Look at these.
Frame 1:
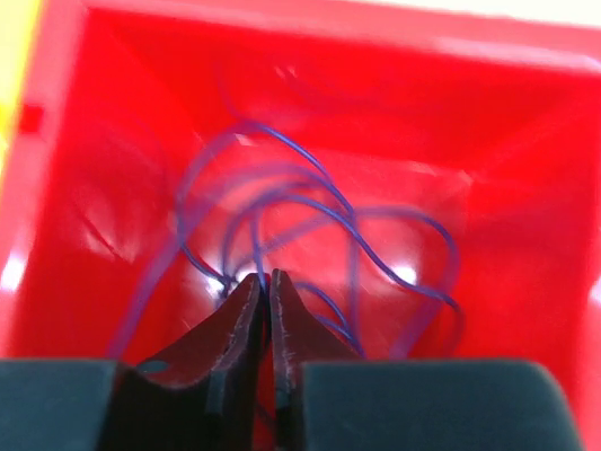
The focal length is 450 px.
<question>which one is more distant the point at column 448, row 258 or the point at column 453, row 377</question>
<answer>I think the point at column 448, row 258.</answer>
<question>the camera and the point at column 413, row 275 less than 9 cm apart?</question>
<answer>no</answer>
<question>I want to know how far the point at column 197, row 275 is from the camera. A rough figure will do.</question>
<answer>17 cm.</answer>
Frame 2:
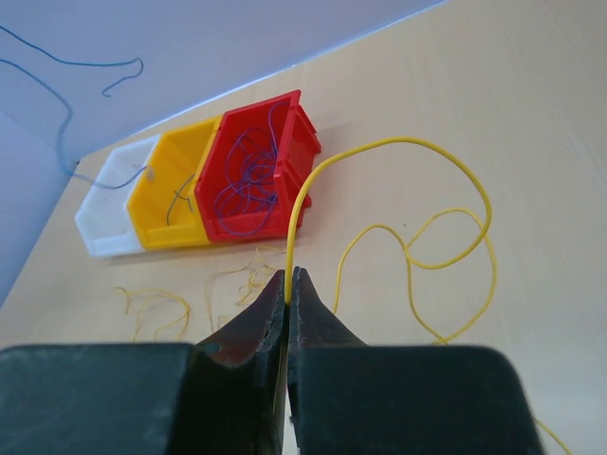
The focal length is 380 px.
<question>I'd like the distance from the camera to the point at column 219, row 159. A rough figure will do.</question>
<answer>About 48 cm from the camera.</answer>
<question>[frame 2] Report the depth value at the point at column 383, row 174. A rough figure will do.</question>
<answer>The camera is 43 cm from the point at column 383, row 174.</answer>
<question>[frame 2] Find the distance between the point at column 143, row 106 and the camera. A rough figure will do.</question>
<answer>It's roughly 77 cm from the lens.</answer>
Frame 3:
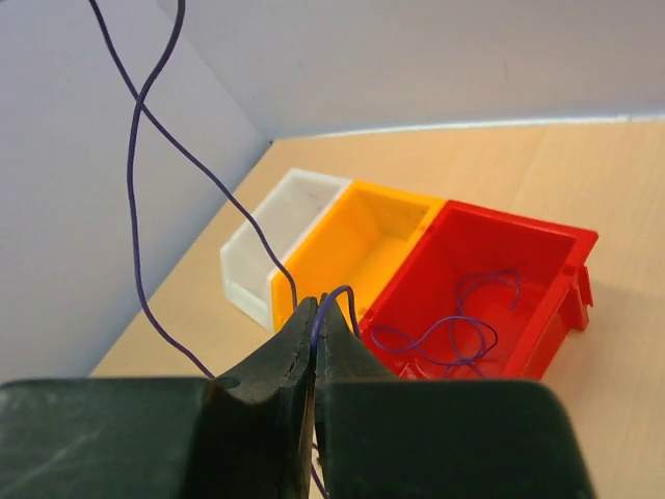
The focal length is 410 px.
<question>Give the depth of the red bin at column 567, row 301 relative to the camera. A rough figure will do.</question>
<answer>Somewhere near 28 cm.</answer>
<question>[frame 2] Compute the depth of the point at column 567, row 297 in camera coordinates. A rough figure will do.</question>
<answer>The point at column 567, row 297 sits about 28 cm away.</answer>
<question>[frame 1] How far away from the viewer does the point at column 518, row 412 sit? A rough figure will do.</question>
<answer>Approximately 3 cm.</answer>
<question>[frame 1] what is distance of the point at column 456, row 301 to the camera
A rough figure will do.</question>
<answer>That's 16 cm.</answer>
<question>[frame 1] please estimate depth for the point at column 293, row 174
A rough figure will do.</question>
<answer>It's 17 cm away.</answer>
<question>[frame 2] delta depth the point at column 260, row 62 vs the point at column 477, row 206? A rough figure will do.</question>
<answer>Roughly 31 cm farther from the camera.</answer>
